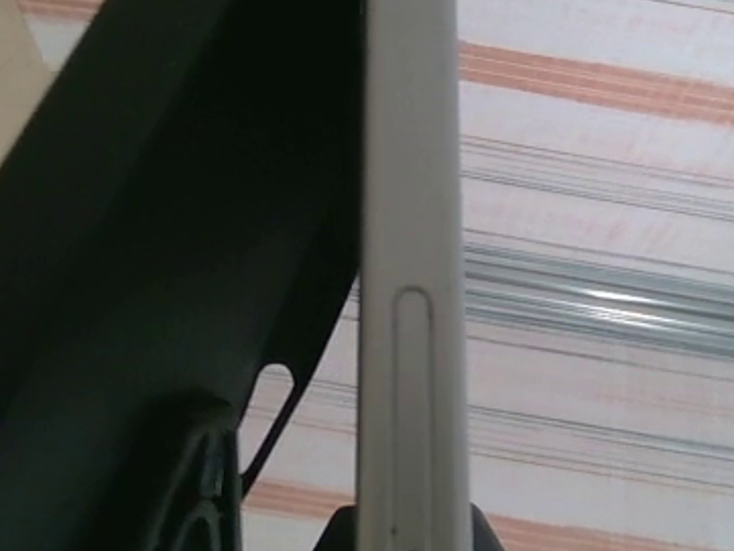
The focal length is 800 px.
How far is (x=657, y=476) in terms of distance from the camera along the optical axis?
77.2 cm

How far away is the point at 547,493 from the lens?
761mm

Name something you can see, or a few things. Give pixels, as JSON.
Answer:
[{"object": "black case", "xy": [137, 316]}]

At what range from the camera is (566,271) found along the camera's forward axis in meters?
0.82

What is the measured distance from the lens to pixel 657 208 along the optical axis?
706 millimetres

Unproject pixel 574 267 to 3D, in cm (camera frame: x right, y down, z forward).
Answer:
(21.6, -0.8, 81.8)

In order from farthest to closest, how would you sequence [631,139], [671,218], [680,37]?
[671,218]
[631,139]
[680,37]

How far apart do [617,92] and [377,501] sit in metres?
0.58

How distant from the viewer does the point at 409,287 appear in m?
0.07

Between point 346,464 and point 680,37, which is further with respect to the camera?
point 346,464

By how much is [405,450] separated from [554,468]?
748 mm

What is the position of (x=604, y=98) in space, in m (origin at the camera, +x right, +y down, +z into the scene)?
(0.182, -0.135, 0.599)

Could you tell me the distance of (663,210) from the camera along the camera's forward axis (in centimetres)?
70.8

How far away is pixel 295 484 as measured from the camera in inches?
29.73

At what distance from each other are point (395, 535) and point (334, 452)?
2.366ft

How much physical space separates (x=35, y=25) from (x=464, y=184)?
1.255 feet

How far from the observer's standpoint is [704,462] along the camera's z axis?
2.560 ft

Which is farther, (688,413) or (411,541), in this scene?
(688,413)
